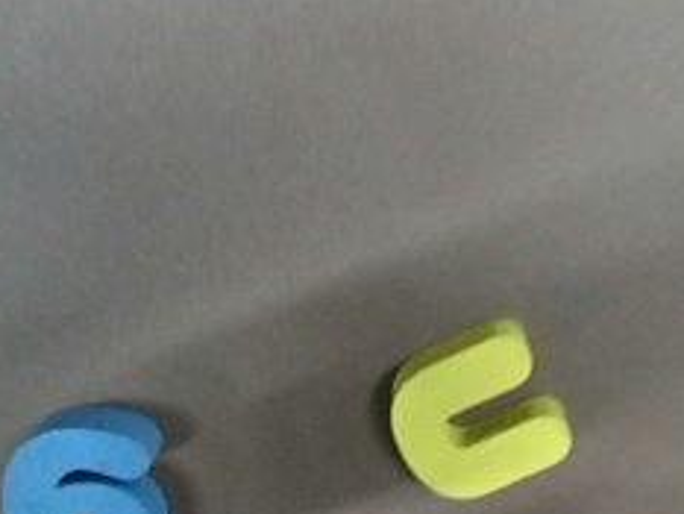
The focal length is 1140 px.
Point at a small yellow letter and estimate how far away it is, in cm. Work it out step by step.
Position in the image: (433, 430)
Endpoints: (442, 340), (506, 489)
Apparent size = sqrt((506 - 442)^2 + (489 - 340)^2) = 162 px
True size: about 2.5 cm
Distance = focal length * true size / apparent size = 1140 * 2.5 / 162 = 17.6 cm
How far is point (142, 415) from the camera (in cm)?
17.7
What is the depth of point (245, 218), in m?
0.169
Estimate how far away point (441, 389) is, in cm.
17.0
